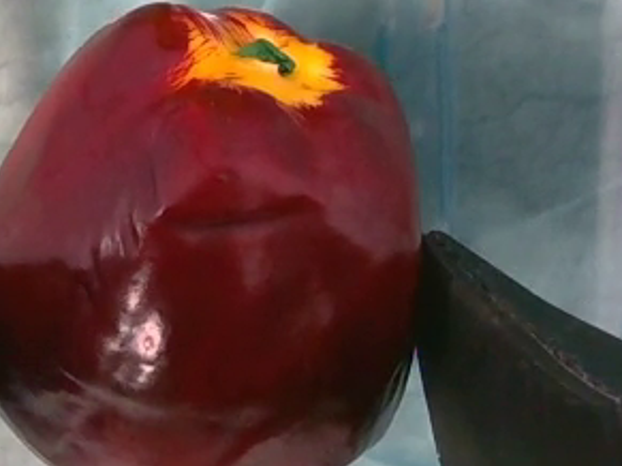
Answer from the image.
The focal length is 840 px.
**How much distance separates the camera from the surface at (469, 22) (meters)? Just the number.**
0.165

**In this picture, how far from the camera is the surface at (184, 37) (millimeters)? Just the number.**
117

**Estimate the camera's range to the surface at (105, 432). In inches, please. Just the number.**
4.6

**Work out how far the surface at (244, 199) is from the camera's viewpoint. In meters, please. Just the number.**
0.107

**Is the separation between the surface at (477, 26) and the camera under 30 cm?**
yes

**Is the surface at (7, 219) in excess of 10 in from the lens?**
no

